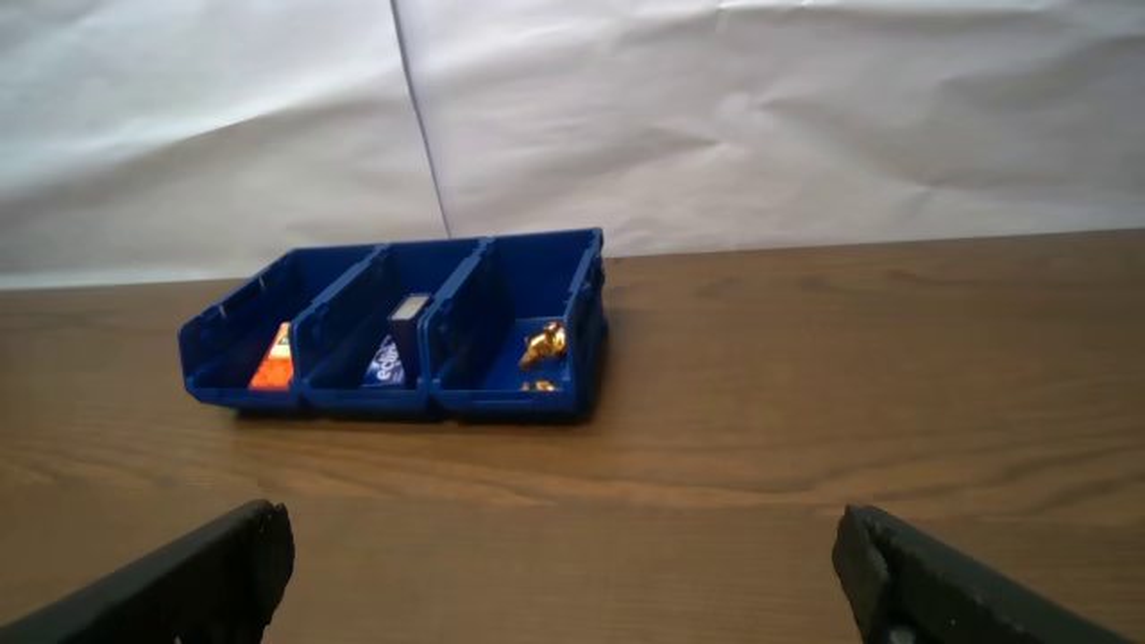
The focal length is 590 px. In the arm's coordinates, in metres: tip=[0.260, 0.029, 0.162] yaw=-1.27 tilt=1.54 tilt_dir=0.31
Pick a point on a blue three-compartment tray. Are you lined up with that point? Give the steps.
Blue three-compartment tray: at (510, 283)
Where the gripper would land, going straight down: below the picture
Offset right in the picture ≈ -0.080 m
Offset up in the picture ≈ 0.387 m
Picture right, in the arm's axes = (cos(yaw), sin(yaw)) = (cos(-1.27), sin(-1.27)) = (0.296, -0.955)
Picture up, in the arm's axes = (-sin(yaw), cos(yaw)) = (0.955, 0.296)
Move = offset right * picture right + offset up * picture up = -0.080 * (0.296, -0.955) + 0.387 * (0.955, 0.296) = (0.346, 0.191) m
Target = tip + move = (0.260, 0.029) + (0.346, 0.191) = (0.606, 0.220) m
Distance to move = sqrt(0.346^2 + 0.191^2) = 0.395 m
Lined up (within 0.02 m)? 0.395 >= 0.02, so no
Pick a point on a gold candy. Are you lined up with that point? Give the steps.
Gold candy: at (546, 342)
Where the gripper would land, going straight down: below the picture
Offset right in the picture ≈ -0.048 m
Offset up in the picture ≈ 0.315 m
Picture right, in the arm's axes = (cos(yaw), sin(yaw)) = (cos(-1.27), sin(-1.27)) = (0.296, -0.955)
Picture up, in the arm's axes = (-sin(yaw), cos(yaw)) = (0.955, 0.296)
Move = offset right * picture right + offset up * picture up = -0.048 * (0.296, -0.955) + 0.315 * (0.955, 0.296) = (0.287, 0.139) m
Target = tip + move = (0.260, 0.029) + (0.287, 0.139) = (0.547, 0.168) m
Distance to move = sqrt(0.287^2 + 0.139^2) = 0.319 m
Lined up (within 0.02 m)? 0.319 >= 0.02, so no
